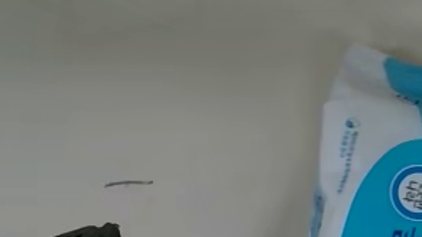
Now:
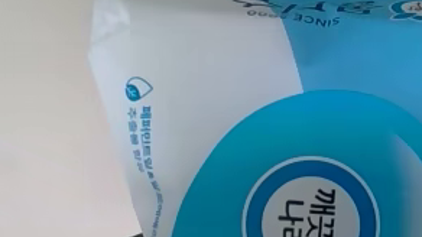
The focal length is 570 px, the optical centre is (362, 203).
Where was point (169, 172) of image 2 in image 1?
moved
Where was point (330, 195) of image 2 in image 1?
moved
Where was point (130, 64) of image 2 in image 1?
moved
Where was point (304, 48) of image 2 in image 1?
moved
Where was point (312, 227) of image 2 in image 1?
moved
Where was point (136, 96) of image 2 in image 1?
moved
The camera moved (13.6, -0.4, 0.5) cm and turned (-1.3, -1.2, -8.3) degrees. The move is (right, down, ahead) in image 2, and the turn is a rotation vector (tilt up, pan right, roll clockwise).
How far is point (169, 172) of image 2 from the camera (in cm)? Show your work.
Match in image 1: it moved, so can't triangulate
Depth by eye: about 8.6 cm
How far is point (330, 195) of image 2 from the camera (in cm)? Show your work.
Match in image 1: it moved, so can't triangulate
Depth by eye: about 8.2 cm
